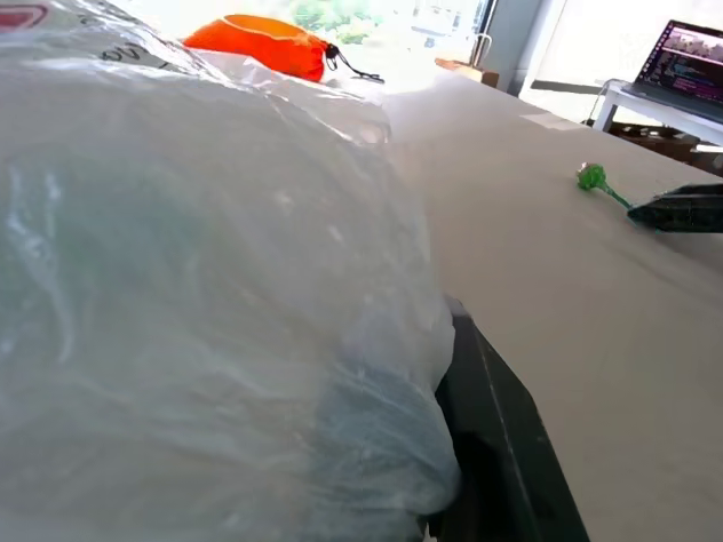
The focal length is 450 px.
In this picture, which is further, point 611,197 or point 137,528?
point 611,197

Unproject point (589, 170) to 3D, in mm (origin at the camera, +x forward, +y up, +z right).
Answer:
(390, 88, 200)

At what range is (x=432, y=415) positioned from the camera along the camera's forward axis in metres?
0.061

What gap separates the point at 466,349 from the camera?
70 millimetres

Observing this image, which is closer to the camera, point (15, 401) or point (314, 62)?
point (15, 401)

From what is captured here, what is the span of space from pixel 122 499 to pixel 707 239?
425 millimetres

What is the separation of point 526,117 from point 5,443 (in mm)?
642

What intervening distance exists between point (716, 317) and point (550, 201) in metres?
0.142

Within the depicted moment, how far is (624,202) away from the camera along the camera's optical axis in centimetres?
37.4

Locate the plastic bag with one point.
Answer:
(192,283)

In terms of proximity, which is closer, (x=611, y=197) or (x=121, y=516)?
(x=121, y=516)

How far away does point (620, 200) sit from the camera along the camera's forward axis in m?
0.376

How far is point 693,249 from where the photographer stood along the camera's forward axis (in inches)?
12.90

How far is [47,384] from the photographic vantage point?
0.191 ft

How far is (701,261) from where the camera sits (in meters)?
0.313

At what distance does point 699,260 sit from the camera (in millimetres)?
314

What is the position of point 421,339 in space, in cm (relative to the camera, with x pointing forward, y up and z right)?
(6.8, -1.0, 0.9)

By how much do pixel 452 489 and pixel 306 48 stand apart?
20.48 inches
